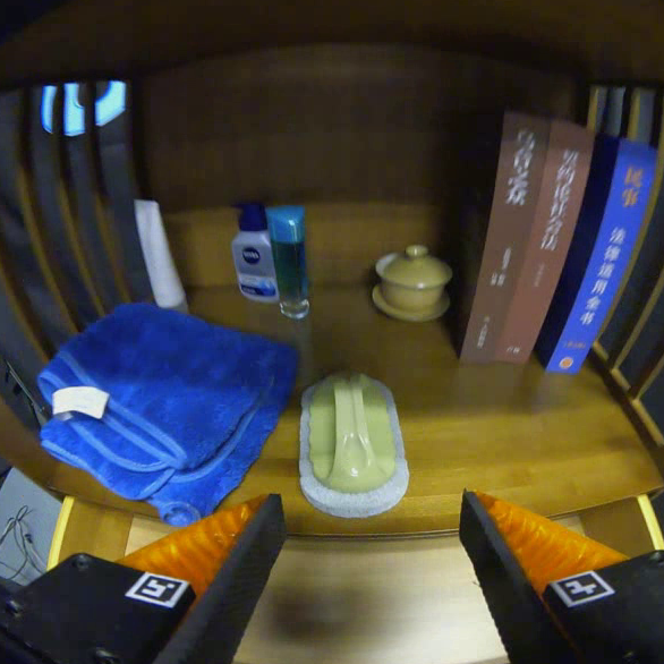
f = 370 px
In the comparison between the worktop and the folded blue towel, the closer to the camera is the folded blue towel.
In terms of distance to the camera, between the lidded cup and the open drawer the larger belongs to the lidded cup.
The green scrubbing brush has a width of 70 mm.
